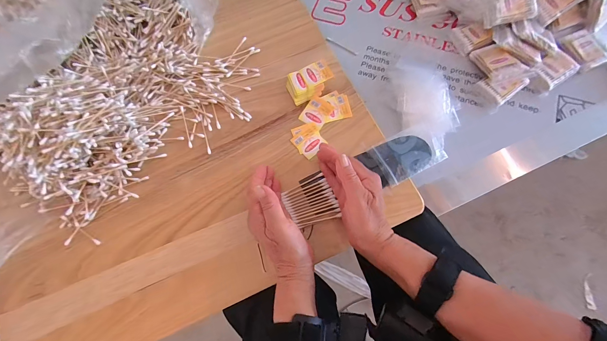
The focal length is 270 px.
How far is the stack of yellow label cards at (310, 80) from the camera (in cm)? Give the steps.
Endpoints: (288, 92), (331, 71)
Physical size ≈ 7.6 cm
Apparent size = sqrt((331 - 288)^2 + (92 - 71)^2) = 48 px
Depth = focal length * physical size / apparent size = 270 * 7.6 / 48 = 42.8 cm
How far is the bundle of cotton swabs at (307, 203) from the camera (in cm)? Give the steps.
Endpoints: (315, 172), (337, 217)
Physical size ≈ 7.1 cm
Apparent size = sqrt((337 - 315)^2 + (217 - 172)^2) = 50 px
Depth = focal length * physical size / apparent size = 270 * 7.1 / 50 = 38.3 cm
